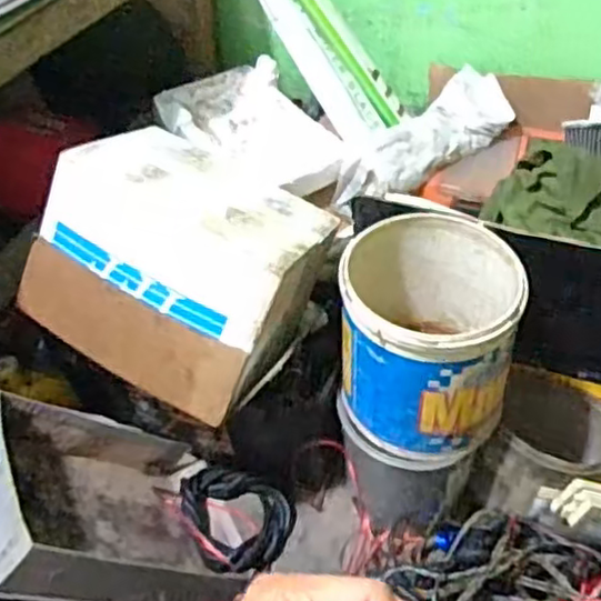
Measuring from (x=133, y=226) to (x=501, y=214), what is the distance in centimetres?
44.1

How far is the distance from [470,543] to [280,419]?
0.252 metres

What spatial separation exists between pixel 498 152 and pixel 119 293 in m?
0.590

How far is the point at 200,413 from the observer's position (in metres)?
0.760

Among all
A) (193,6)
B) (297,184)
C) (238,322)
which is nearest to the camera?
(238,322)

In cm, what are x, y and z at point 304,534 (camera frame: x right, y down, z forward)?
(0.5, 27.8, 95.1)

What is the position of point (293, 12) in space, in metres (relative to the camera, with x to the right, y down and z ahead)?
(-0.010, -0.403, 0.960)

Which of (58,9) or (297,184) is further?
(297,184)

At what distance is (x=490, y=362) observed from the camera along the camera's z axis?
0.714m

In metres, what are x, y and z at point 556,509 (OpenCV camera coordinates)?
(0.275, 0.217, 0.833)

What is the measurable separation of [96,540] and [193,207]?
0.377 metres

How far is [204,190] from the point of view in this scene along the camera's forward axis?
767mm

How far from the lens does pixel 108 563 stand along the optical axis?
0.760 meters

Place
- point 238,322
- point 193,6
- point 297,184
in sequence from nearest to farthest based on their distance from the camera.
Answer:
point 238,322 < point 297,184 < point 193,6

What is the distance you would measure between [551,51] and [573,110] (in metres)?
0.089

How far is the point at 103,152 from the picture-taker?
745mm

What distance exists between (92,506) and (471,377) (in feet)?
1.464

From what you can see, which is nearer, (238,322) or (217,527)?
(238,322)

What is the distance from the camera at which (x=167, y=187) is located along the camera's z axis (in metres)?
0.740

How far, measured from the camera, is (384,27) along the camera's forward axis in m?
1.066

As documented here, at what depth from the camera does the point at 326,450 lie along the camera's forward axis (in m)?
0.924

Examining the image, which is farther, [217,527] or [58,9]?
[217,527]

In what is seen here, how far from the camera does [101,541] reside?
0.832 meters
